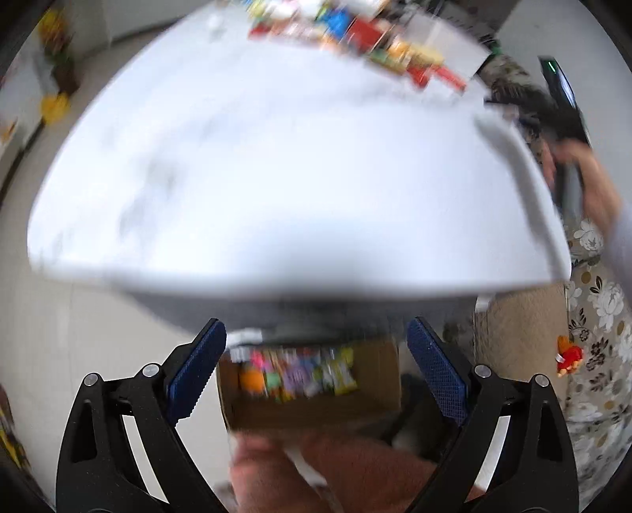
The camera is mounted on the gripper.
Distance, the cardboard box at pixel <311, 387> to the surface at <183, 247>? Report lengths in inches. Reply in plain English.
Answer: Going straight from the cardboard box at pixel <311, 387> to the surface at <183, 247> covers 27 in.
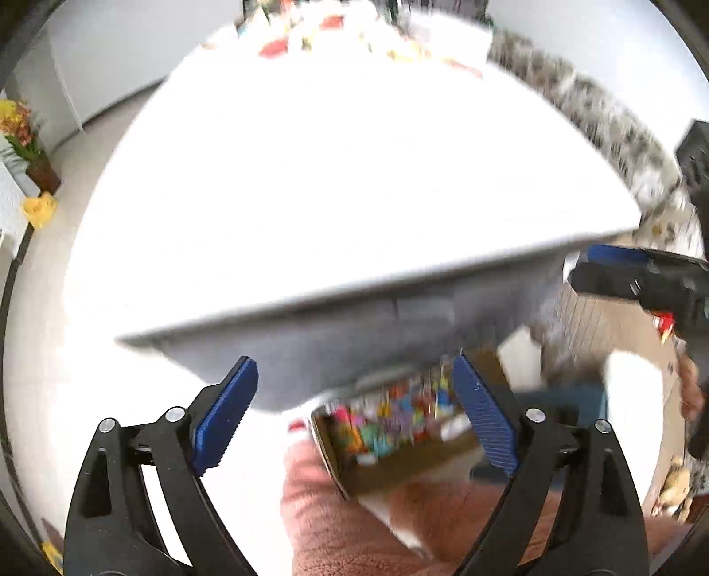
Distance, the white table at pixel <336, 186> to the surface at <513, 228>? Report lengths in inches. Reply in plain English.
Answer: Going straight from the white table at pixel <336, 186> to the surface at <513, 228> covers 6 in.
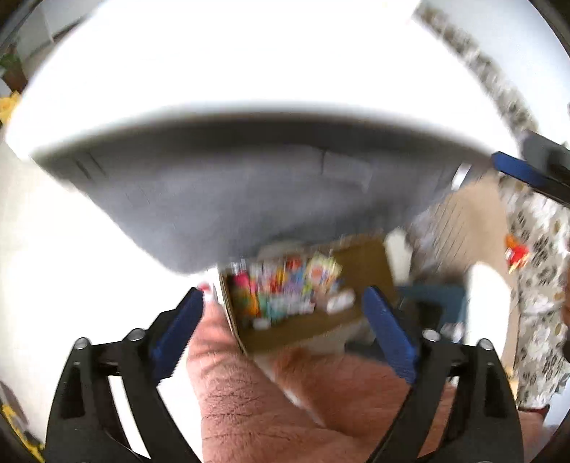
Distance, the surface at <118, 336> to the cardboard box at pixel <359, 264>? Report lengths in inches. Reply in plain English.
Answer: Going straight from the surface at <118, 336> to the cardboard box at pixel <359, 264> covers 34 in.
